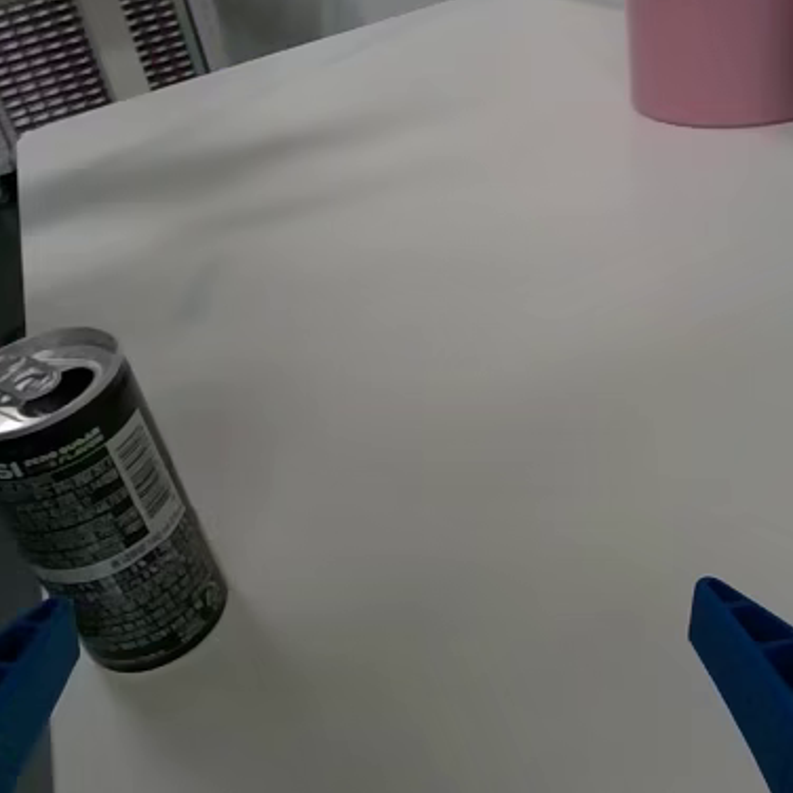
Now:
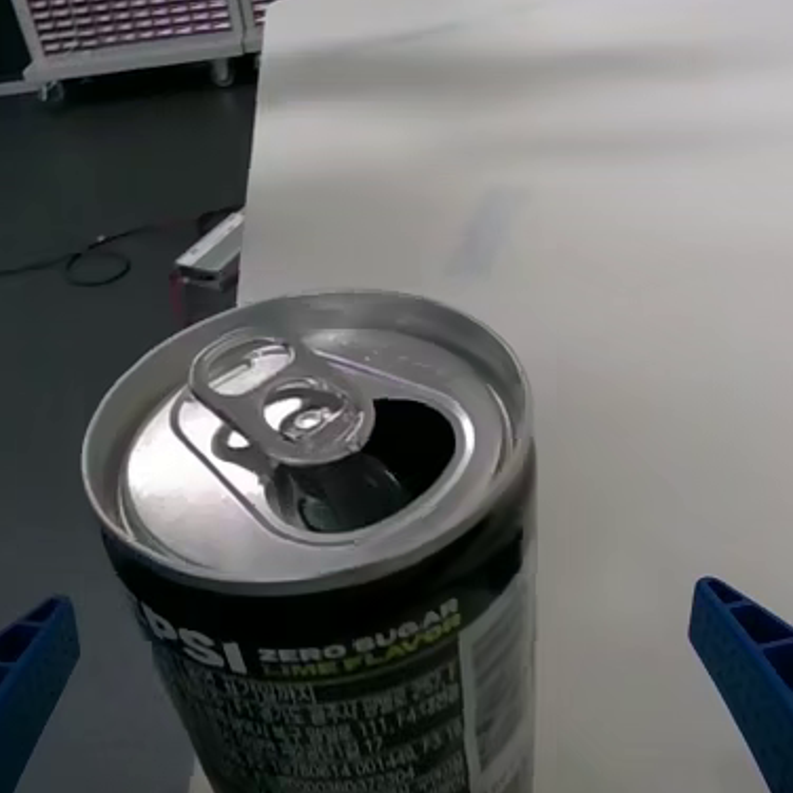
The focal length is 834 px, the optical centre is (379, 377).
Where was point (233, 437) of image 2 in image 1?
[3, 398]
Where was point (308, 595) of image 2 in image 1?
[36, 433]
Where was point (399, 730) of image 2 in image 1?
[95, 492]
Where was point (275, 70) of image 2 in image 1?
[30, 197]
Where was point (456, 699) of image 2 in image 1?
[117, 476]
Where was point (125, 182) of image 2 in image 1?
out of view
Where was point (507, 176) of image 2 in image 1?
[215, 247]
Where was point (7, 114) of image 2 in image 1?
out of view
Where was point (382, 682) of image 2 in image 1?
[78, 468]
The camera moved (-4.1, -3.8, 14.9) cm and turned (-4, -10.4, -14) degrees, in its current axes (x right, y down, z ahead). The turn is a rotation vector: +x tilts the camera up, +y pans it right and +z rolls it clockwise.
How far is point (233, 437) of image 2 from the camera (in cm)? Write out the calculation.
Same point in image 1: (3, 398)
Lens distortion: small
Corrected for the turn = (3, 398) rotated by (4, 10.4, 14) degrees = (183, 272)
Parallax in y = 272 - 437 = -165 px
Pixels from centre = 272 - 377 = -105 px
Depth = (focal length · move down - pixels from centre · move ahead) / parallax = (834 · (-3.8) - (-105) · 14.9) / (-165) = (-3169.2 - (-1564.5)) / (-165) = -1604.7 / (-165) = 9.7 cm
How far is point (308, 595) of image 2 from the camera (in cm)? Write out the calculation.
Same point in image 1: (36, 433)
Lens distortion: small
Corrected for the turn = (36, 433) rotated by (4, 10.4, 14) degrees = (205, 311)
Parallax in y = 311 - 595 = -284 px
Pixels from centre = 311 - 377 = -66 px
Depth = (focal length · move down - pixels from centre · move ahead) / parallax = (834 · (-3.8) - (-66) · 14.9) / (-284) = (-3169.2 - (-983.4)) / (-284) = -2185.8 / (-284) = 7.7 cm
